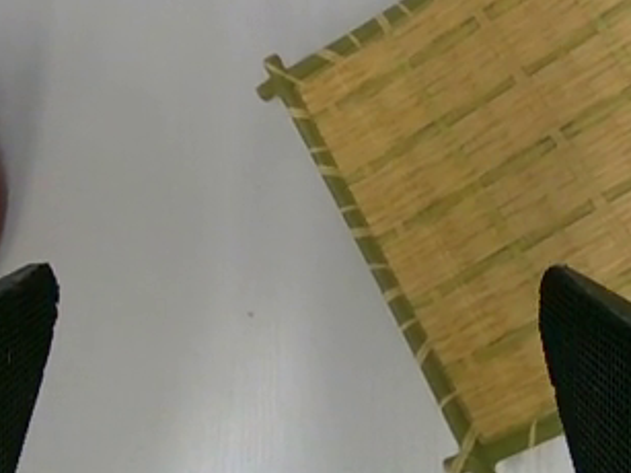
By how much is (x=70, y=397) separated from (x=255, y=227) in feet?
0.483

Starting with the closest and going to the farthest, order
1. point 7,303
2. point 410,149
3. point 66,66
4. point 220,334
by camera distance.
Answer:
point 7,303
point 410,149
point 220,334
point 66,66

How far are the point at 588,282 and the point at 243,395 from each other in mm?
301

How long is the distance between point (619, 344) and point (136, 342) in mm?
361

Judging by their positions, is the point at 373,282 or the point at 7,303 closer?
the point at 7,303

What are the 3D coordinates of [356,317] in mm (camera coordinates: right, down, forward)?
(20, 39, 397)

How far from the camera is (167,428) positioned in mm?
433

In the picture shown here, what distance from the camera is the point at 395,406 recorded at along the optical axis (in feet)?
1.264

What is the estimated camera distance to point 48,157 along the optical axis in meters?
0.482

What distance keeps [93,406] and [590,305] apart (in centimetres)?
37.5

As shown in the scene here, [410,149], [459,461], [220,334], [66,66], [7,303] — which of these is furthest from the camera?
[66,66]

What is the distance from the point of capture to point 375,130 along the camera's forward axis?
394 mm

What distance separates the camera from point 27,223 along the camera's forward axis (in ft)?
1.584

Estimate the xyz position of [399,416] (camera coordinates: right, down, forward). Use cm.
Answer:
(3.9, 8.3, 38.5)

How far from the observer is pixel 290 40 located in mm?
424

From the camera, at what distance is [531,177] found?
0.366 meters

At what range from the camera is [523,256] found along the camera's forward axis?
1.196 ft

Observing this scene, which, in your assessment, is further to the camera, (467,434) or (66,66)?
(66,66)

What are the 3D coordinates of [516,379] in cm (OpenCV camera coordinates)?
(8.7, 6.1, 35.5)

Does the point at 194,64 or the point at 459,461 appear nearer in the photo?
the point at 459,461

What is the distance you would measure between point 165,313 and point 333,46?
0.169 m

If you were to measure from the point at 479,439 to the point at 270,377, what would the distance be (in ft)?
0.364

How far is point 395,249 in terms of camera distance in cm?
38.6
